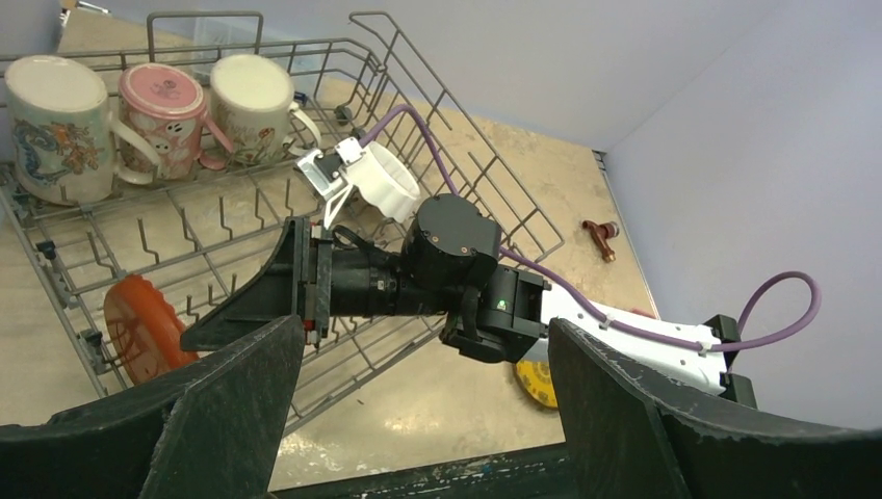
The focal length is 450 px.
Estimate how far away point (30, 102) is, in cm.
41.1
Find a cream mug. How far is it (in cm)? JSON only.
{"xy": [66, 125], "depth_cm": 43.4}
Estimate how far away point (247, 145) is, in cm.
60.9
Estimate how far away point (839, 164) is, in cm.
78.1
